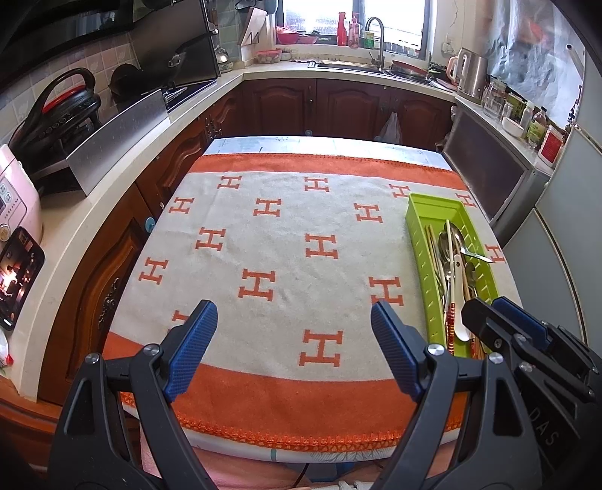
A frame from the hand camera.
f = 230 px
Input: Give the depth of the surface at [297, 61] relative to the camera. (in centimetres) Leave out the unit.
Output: 107.4
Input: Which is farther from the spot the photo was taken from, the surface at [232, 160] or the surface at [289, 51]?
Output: surface at [289, 51]
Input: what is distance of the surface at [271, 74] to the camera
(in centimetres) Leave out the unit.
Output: 88.1
